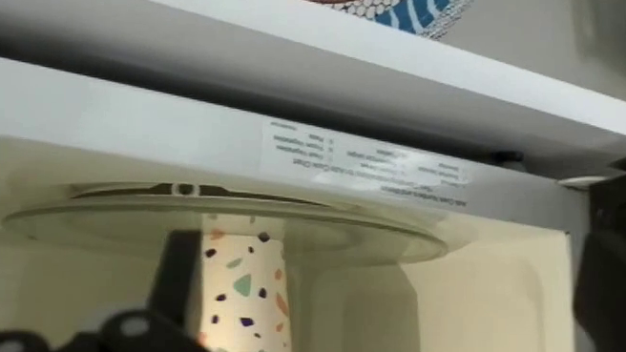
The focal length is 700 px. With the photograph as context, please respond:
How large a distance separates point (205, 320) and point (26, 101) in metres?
0.192

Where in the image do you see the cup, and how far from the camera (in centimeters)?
[249, 296], 41.1 centimeters

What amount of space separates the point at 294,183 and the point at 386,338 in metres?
0.266

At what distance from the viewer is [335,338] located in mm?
592

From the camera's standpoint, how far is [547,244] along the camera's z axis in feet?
1.385

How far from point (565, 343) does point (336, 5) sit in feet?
1.463

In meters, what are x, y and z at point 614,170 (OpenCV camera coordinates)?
(0.159, -0.003, 0.388)

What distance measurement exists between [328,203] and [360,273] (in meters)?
0.237

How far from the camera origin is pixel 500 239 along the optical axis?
44.6cm

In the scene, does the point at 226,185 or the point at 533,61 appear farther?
the point at 533,61

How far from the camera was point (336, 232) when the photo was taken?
0.411 m

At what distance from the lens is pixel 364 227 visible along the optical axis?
1.235 feet

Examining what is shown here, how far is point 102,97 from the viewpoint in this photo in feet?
0.897

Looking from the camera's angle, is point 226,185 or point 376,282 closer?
point 226,185

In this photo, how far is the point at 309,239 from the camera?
0.461 meters

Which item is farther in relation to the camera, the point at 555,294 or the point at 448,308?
the point at 448,308

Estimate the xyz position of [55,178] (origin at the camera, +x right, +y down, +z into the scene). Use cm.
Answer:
(-12.2, 0.1, 32.2)

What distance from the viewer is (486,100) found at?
33.4 cm
